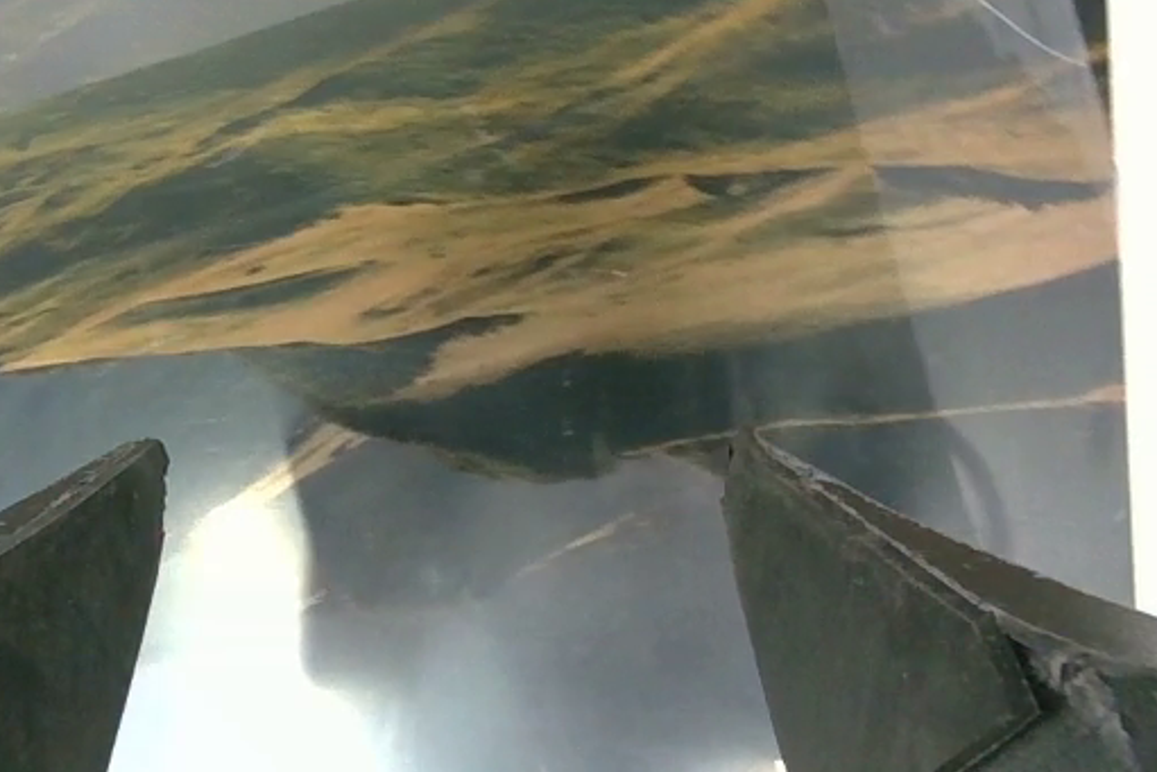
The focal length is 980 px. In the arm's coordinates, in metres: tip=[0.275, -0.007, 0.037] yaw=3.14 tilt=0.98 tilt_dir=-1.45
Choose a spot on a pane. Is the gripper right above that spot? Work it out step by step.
Pane: at (426, 152)
Going straight down, the gripper lands at: (471, 454)
Gap right in the picture ≈ -0.008 m
Gap up in the picture ≈ 0.056 m
Picture right, in the arm's axes = (cos(yaw), sin(yaw)) = (cos(3.14), sin(3.14)) = (-1.000, 0.002)
Picture up, in the arm's axes = (-sin(yaw), cos(yaw)) = (-0.002, -1.000)
Move = gap right · picture right + gap up · picture up = -0.008 · (-1.000, 0.002) + 0.056 · (-0.002, -1.000) = (0.008, -0.056) m
New position = tip + move = (0.275, -0.007) + (0.008, -0.056) = (0.283, -0.063) m
Distance to move = √(0.008² + (-0.056)²) = 0.057 m
Lined up (within 0.02 m)? 0.057 ≥ 0.02, so no
